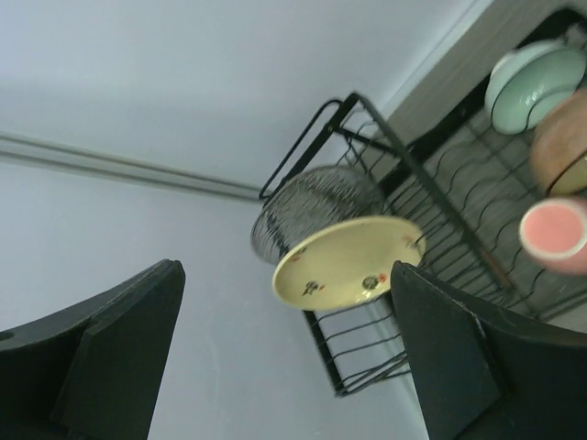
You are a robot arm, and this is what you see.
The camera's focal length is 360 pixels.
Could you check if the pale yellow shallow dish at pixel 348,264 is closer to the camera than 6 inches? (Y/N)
N
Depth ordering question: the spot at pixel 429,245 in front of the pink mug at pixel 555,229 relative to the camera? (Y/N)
N
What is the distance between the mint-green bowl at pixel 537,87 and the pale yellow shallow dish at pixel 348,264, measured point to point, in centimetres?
About 33.5 centimetres
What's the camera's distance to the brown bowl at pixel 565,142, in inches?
About 13.2 inches
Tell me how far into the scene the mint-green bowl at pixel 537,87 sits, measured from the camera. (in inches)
About 17.5 inches
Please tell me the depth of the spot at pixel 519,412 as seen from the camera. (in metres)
About 0.069 metres
